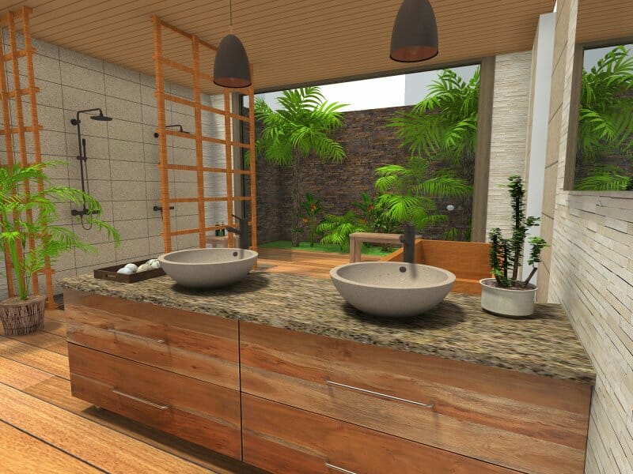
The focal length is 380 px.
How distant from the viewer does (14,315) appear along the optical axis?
289 cm

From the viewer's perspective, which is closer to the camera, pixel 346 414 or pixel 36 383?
pixel 346 414

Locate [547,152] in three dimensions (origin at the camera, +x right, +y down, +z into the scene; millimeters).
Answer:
(1385, -509, 2283)

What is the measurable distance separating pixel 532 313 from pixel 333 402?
0.69 m

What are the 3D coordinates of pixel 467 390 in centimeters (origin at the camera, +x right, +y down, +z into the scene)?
(40, 40, 100)

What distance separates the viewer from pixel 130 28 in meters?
3.40

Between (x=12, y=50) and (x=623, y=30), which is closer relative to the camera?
(x=623, y=30)

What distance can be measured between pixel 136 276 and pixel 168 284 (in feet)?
0.54

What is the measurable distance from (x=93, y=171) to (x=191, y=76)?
5.51ft

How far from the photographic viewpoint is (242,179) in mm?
5852

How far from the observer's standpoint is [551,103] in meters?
2.34

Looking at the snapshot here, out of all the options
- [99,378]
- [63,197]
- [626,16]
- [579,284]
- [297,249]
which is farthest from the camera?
[297,249]

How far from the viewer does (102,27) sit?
3.37 m

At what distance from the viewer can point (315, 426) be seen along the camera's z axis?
123 centimetres

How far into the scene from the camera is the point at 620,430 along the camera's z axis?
708mm

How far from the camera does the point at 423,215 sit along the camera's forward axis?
19.4ft

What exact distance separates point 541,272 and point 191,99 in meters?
4.85

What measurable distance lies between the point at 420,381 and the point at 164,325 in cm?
99

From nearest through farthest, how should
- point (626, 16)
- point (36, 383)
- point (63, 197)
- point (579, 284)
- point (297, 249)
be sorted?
point (626, 16)
point (579, 284)
point (36, 383)
point (63, 197)
point (297, 249)

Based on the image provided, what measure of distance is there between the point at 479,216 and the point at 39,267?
420cm

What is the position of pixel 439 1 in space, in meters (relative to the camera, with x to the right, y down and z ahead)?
(0.93, -1.77, 2.87)

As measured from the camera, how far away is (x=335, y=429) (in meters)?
1.20
